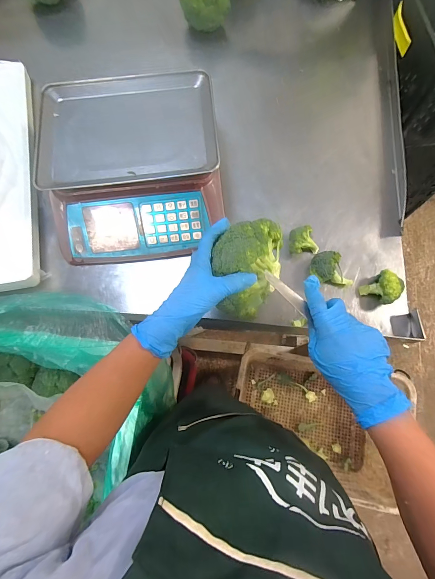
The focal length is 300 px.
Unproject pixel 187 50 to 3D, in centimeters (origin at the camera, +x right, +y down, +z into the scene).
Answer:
(-7.6, -60.5, 76.4)

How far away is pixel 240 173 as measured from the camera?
2.113 feet

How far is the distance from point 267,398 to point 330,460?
12.82 inches

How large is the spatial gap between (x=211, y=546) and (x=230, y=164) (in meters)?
0.631

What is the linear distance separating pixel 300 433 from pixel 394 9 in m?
1.377

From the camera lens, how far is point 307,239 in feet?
1.895

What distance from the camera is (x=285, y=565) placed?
212mm

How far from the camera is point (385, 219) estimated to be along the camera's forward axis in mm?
599

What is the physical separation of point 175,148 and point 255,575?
0.580 meters

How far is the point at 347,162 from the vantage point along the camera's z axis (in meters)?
0.640

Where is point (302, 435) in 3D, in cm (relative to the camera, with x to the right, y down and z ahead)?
(34.9, 59.9, 123.5)

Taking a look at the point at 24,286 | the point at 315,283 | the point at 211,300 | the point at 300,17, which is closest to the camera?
the point at 211,300

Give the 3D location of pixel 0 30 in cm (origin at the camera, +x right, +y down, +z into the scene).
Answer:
(-59.7, -71.5, 83.0)

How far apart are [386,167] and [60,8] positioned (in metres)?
0.954

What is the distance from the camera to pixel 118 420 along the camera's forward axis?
368 millimetres

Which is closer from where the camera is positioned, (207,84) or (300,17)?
(207,84)

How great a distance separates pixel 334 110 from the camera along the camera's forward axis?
2.204ft

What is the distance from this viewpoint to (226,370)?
132.8 centimetres

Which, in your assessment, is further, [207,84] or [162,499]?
[207,84]

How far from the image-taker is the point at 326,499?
1.010 feet

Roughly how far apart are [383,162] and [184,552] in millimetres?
741

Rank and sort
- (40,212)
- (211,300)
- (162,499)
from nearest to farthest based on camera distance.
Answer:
(162,499)
(211,300)
(40,212)

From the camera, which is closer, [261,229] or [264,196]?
[261,229]
